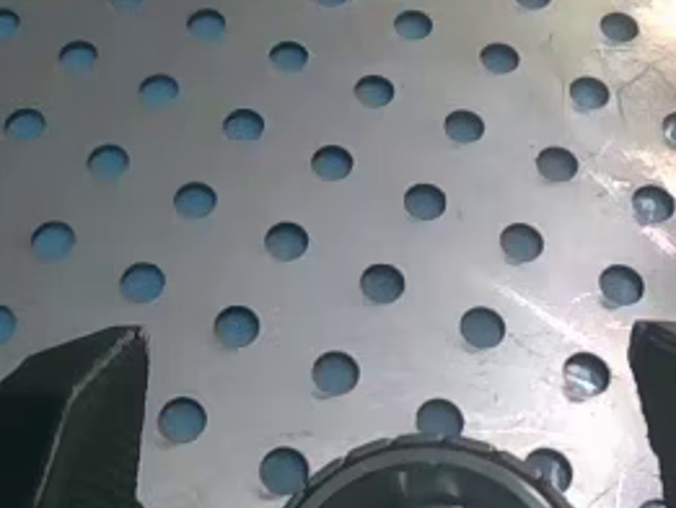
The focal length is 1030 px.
Camera-to-spot at column 159, row 180 range?
=> 15.4 cm.
What distance separates the spot at column 200, row 37 from the camera?
=> 17.0 cm.
Give me the range from the camera to the spot at column 345, row 50.
=> 16.8 cm.
How far into the scene is the spot at column 462, row 190, counting from the camera?
=> 15.5 cm.
What's the depth to the spot at column 94, row 234?
=> 14.9 cm.
How far does the spot at column 462, row 190 sit from the spot at column 345, row 395?
=> 3.8 cm.
Could you estimate how far the spot at column 164, row 136 is from the camera?
=> 15.8 cm.
How far is the spot at column 200, row 37 from the spot at column 94, row 234?
=> 4.1 cm.
